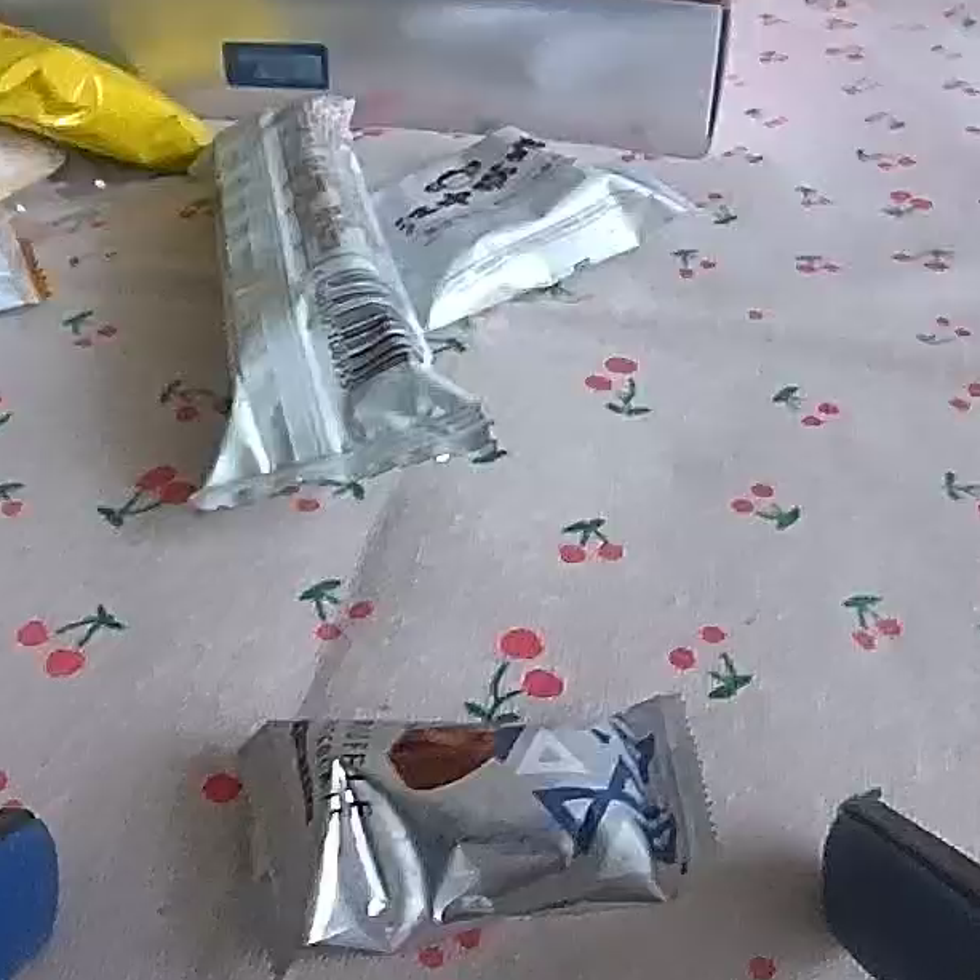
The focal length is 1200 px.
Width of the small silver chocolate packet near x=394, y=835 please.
About 2.4 cm
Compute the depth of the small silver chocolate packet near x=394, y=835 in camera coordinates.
About 13.7 cm
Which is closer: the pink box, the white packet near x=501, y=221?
The white packet
